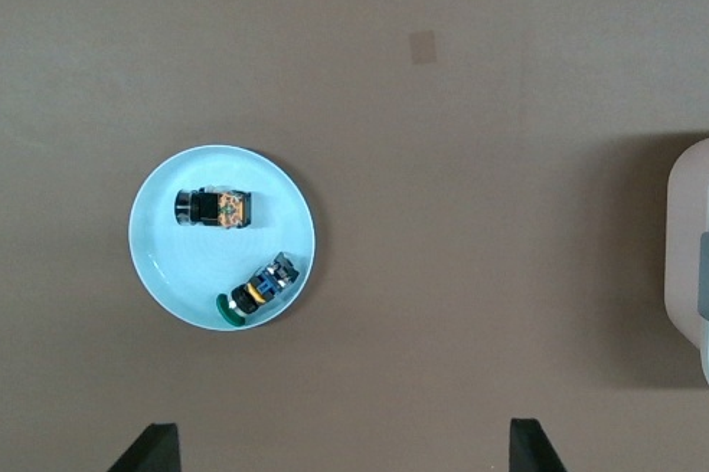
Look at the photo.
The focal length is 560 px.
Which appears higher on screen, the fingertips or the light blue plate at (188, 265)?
The light blue plate at (188, 265).

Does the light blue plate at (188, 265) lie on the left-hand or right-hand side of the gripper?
left

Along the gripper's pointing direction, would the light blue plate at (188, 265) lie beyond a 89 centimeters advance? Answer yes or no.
No.

